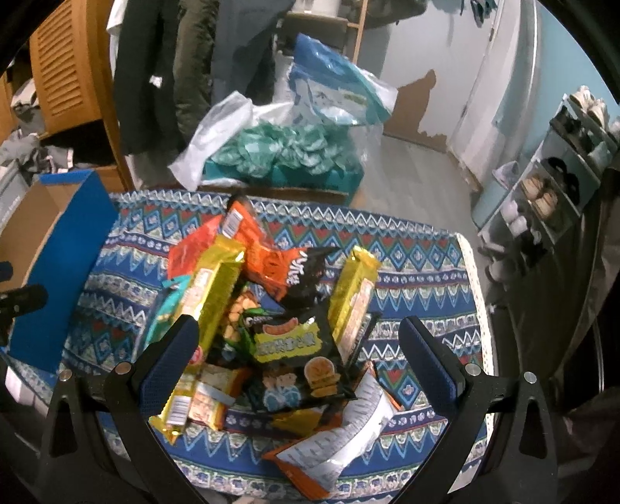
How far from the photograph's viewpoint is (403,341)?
9.6 cm

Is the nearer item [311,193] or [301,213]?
[301,213]

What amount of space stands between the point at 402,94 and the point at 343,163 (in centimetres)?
124.0

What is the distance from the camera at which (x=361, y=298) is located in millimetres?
251

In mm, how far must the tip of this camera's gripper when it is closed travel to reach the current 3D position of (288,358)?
87

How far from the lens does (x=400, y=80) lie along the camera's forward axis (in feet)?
3.66

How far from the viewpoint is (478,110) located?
1.05 meters

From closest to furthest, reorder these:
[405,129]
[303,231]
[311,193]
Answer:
[303,231]
[311,193]
[405,129]

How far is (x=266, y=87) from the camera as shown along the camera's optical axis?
0.55 m

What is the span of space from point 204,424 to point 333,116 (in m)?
0.49

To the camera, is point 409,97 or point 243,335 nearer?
point 243,335

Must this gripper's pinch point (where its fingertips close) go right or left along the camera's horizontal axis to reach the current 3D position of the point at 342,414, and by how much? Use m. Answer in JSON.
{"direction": "right", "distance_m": 0.039}

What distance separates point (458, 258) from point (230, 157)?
45.9 cm

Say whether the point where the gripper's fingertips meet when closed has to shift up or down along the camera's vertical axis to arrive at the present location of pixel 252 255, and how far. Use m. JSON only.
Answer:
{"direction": "up", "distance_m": 0.031}

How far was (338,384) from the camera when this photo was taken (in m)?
0.18

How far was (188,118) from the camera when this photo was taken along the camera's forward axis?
0.44 meters

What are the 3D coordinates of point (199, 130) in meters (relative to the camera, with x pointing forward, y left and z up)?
(0.446, 0.222, 0.265)

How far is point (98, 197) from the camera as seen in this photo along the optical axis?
27.5 centimetres

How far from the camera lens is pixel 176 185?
0.79m

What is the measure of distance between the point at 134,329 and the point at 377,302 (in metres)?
0.33

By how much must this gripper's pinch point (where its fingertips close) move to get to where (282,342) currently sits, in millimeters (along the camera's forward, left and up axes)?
(73, 17, -45)

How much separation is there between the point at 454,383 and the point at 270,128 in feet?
1.63

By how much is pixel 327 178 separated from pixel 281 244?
22.1 centimetres

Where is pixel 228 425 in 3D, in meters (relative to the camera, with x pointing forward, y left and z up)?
(0.198, 0.076, -0.186)

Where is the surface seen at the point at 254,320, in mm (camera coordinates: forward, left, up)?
(219, 43, -67)

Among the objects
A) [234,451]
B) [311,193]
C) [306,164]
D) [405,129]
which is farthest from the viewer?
[405,129]
